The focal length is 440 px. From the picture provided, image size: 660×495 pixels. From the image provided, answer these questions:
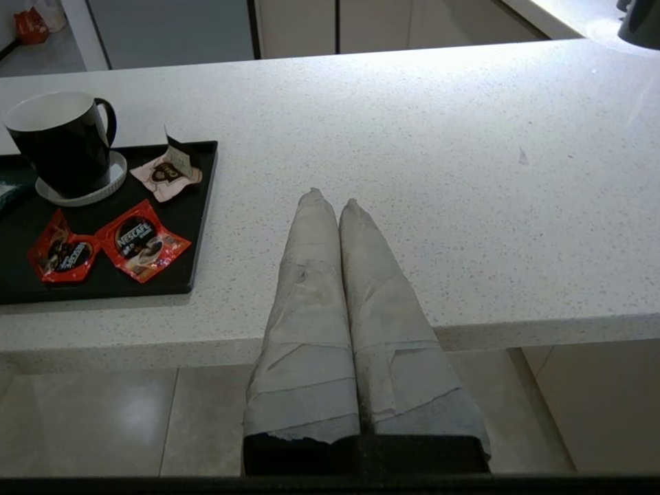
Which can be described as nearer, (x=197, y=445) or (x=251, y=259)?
(x=251, y=259)

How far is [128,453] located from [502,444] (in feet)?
3.08

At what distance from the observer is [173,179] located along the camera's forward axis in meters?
0.47

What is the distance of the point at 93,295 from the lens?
36.3 cm

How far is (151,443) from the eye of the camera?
1094 mm

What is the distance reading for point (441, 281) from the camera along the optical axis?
0.38m

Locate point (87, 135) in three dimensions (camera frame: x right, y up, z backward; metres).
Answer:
(-0.246, 0.113, -0.431)

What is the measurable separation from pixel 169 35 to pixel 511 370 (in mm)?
1616

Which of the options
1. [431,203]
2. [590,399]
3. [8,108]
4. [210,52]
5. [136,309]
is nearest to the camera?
[136,309]

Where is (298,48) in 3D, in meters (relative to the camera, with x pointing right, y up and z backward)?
(-0.130, 0.791, -1.752)

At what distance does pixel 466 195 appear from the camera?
1.527ft

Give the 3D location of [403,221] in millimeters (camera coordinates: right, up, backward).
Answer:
(70, 26, -437)

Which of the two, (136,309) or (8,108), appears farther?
(8,108)

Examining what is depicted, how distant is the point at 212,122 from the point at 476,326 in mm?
412

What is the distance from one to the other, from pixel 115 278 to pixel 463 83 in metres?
0.53

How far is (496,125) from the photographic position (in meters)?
0.56

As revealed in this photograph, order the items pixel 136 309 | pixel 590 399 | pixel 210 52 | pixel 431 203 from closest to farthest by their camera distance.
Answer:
pixel 136 309 → pixel 431 203 → pixel 590 399 → pixel 210 52

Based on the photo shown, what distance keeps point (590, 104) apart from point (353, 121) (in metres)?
0.31

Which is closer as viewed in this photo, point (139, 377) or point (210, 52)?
point (139, 377)

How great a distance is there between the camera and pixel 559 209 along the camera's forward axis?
1.475 feet

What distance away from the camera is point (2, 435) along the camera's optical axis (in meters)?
1.10

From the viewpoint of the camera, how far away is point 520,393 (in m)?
1.21

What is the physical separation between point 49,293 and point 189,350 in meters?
0.13
